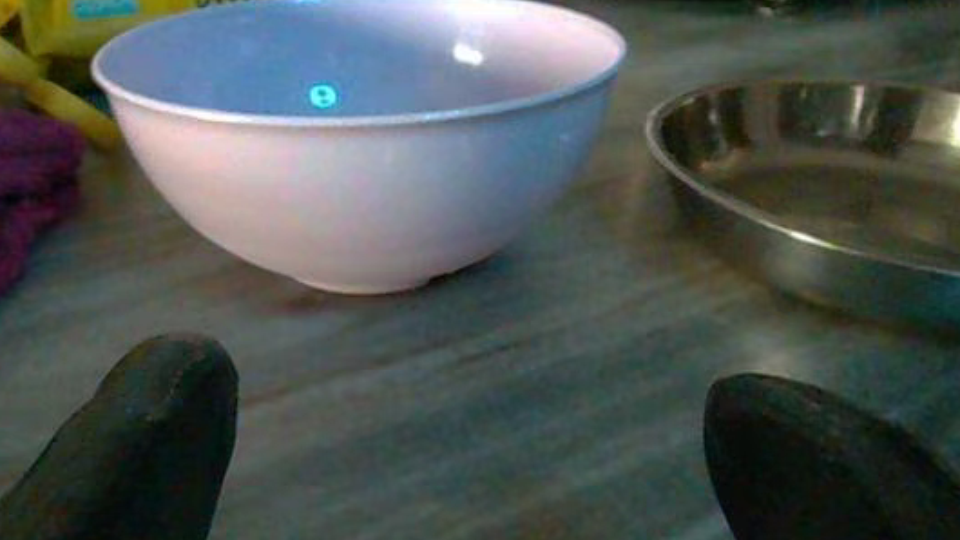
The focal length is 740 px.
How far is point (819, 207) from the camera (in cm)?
23.8
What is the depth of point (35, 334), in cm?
19.4
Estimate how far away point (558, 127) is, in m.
0.159
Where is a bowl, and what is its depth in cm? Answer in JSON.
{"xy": [364, 140], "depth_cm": 14.2}
